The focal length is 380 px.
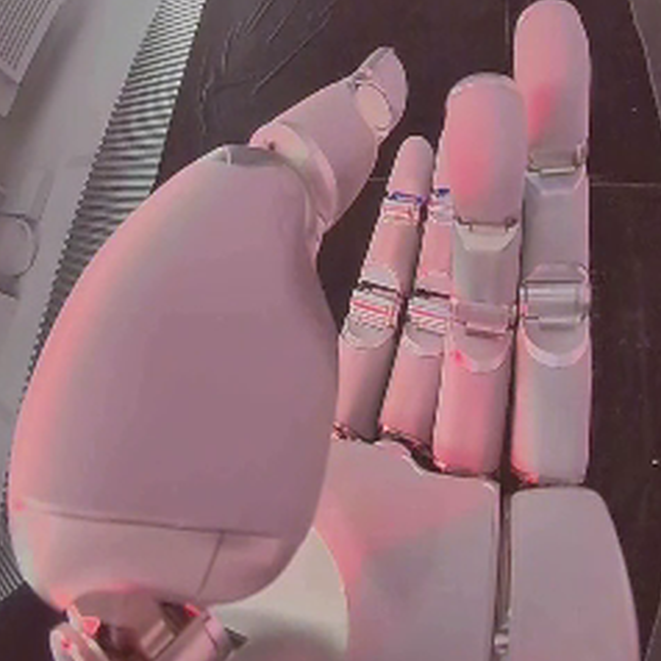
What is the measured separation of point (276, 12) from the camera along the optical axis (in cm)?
95.2

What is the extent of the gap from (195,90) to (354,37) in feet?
1.755

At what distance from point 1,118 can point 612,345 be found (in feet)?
7.043

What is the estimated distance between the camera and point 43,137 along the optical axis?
4.003ft

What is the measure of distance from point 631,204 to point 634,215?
0.018m

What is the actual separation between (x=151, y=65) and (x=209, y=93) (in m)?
0.425

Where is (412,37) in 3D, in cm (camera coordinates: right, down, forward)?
(20.4, -53.8, 75.9)

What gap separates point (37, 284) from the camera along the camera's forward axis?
45.52 inches

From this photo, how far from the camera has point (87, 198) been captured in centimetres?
116.9

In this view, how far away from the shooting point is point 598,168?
0.599m

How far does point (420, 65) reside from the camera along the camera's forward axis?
29.20 inches

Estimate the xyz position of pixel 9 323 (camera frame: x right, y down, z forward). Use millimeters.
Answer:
(-1243, 49, 1168)

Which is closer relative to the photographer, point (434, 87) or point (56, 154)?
point (434, 87)

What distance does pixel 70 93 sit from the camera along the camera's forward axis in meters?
1.247

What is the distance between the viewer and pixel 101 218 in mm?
1103

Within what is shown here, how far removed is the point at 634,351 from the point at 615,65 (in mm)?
467

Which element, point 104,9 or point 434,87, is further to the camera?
point 104,9

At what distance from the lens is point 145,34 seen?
1.256 meters

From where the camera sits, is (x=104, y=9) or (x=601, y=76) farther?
(x=104, y=9)

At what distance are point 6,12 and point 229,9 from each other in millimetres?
1080

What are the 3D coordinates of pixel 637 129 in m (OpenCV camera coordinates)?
(0.621, -0.277, 0.569)
